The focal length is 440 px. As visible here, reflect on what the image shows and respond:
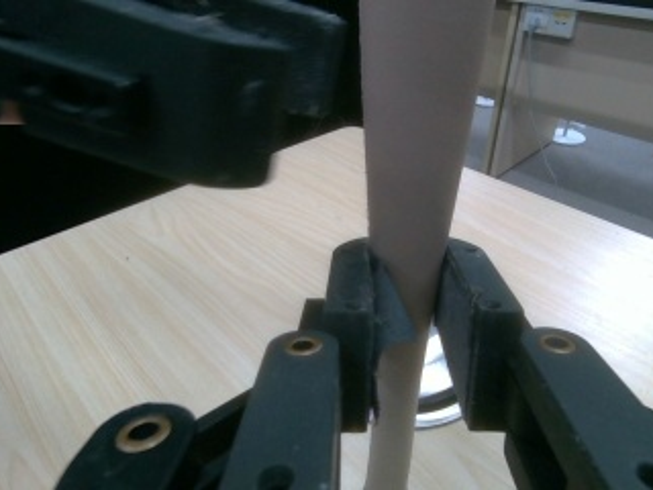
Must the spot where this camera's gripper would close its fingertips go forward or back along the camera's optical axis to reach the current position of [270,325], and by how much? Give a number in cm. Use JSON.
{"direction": "forward", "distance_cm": 25.0}

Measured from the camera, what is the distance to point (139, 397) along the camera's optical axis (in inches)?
12.33

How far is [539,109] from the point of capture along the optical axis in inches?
63.12

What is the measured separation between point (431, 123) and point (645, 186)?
2222 mm

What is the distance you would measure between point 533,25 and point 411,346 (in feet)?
5.736

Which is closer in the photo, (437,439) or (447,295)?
(447,295)

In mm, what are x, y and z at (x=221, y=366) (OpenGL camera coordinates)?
(-76, -89, -330)

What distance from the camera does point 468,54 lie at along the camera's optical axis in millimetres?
60

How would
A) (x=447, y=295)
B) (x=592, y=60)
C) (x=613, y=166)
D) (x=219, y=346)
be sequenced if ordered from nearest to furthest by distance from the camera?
(x=447, y=295) → (x=219, y=346) → (x=592, y=60) → (x=613, y=166)

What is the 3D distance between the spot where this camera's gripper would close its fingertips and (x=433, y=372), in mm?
219

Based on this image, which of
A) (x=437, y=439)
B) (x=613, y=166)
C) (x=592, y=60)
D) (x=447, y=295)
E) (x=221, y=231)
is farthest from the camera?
(x=613, y=166)

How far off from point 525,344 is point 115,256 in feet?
1.423

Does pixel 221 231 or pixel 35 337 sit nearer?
pixel 35 337

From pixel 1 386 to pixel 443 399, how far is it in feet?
1.003

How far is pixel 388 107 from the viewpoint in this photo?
0.214 feet

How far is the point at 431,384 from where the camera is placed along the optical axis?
30.0 centimetres

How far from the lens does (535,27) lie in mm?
1484

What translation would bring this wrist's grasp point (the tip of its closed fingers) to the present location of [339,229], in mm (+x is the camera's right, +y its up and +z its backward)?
(-4, 24, -351)

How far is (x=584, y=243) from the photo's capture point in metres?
0.430

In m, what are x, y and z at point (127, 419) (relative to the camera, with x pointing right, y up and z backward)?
(-0.026, -0.023, -0.059)

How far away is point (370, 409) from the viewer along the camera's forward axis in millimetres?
75

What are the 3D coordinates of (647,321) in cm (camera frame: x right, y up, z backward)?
(26.8, -6.4, -34.5)

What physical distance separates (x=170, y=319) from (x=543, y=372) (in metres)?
0.349

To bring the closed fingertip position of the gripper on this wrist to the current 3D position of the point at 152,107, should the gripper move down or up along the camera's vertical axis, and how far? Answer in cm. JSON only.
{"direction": "up", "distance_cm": 2.9}

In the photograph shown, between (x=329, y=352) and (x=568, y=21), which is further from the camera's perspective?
(x=568, y=21)

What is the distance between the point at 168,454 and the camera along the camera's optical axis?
5.4 cm

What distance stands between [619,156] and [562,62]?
846 mm
